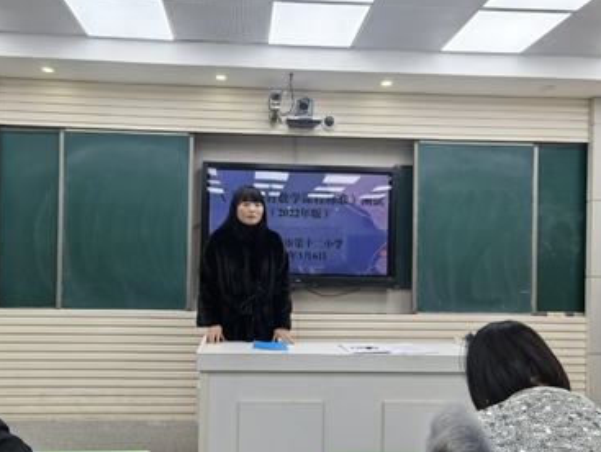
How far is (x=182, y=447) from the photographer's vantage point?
339 cm

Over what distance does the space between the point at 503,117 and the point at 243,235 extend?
100 inches

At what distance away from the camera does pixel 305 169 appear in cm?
428

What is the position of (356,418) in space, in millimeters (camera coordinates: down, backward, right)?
(939, -2491, 269)

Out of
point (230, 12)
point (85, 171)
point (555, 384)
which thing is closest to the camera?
point (555, 384)

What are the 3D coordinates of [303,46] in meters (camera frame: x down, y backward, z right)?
(-1.27, -3.80, 0.02)

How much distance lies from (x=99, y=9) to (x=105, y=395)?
9.15 ft

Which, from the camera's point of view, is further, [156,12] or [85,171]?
[85,171]

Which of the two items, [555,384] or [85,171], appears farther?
[85,171]

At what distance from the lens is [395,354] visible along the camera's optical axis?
8.29 ft

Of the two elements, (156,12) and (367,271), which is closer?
(156,12)

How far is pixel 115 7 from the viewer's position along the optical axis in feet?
10.6

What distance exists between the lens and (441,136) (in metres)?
4.39

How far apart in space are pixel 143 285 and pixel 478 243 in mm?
2758

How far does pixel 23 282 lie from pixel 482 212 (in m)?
3.74

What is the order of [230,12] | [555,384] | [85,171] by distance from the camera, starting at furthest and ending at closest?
1. [85,171]
2. [230,12]
3. [555,384]

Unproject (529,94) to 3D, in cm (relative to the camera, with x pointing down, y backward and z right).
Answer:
(-105, -435, 184)

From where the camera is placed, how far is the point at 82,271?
13.2 feet

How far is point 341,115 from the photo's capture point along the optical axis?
4323 millimetres

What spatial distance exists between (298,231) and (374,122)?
1086mm

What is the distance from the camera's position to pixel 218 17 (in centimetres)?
332

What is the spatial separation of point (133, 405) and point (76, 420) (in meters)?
0.45

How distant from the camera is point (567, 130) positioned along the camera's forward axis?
4448 mm
